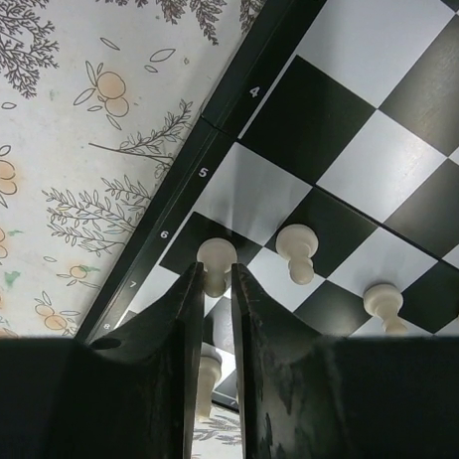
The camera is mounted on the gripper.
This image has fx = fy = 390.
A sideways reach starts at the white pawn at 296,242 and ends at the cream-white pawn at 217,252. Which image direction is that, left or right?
left
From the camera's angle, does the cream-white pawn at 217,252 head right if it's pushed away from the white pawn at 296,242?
no
